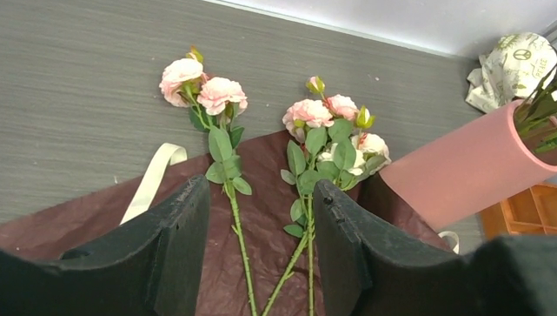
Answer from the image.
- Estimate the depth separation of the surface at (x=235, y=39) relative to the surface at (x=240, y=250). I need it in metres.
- 0.159 metres
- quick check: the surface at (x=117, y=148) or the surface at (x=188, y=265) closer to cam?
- The surface at (x=188, y=265)
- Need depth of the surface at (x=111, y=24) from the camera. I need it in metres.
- 0.593 metres
